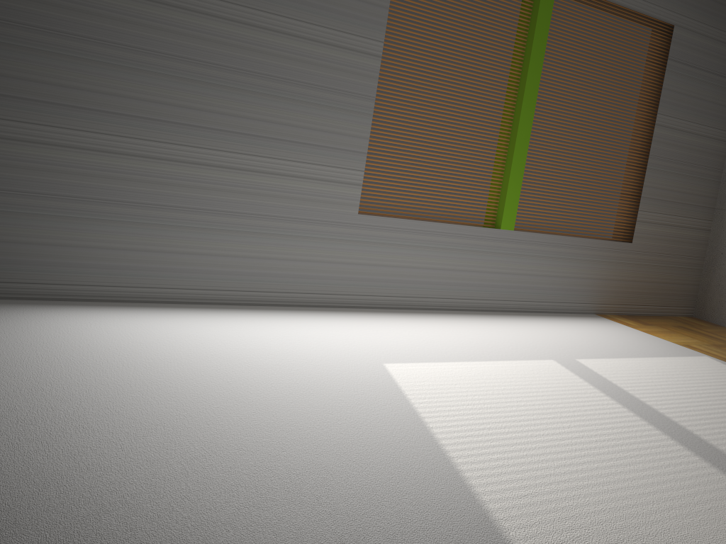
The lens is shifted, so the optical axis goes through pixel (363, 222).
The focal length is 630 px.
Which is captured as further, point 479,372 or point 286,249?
point 286,249

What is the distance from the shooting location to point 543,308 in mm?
5251

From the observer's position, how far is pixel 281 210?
4043 millimetres

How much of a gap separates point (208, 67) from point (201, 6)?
34 cm

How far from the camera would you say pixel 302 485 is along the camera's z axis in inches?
77.2

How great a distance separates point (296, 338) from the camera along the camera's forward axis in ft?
11.4

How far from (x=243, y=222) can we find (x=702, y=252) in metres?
4.63

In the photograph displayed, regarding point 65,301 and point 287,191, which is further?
point 287,191

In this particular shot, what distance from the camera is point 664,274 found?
591 centimetres

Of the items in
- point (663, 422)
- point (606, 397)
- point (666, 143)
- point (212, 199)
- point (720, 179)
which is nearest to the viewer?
point (663, 422)

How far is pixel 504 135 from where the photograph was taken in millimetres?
4872

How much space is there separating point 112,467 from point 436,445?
3.80 feet

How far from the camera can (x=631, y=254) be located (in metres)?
5.65

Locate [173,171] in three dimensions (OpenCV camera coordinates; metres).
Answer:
(-1.12, -0.30, 3.69)

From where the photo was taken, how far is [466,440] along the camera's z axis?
8.13ft

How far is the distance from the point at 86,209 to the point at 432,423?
2.24 meters

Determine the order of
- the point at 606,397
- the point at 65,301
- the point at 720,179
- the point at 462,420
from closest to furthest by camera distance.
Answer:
the point at 462,420
the point at 606,397
the point at 65,301
the point at 720,179

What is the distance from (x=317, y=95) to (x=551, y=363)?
7.26 ft

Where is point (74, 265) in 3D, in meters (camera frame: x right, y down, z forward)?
(-1.62, 0.24, 3.53)

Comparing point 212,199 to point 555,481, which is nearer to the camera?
point 555,481

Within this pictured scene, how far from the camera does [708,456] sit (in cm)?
269

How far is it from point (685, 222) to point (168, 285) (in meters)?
4.75

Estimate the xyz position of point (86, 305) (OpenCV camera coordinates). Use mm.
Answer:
(-1546, 469, 3509)
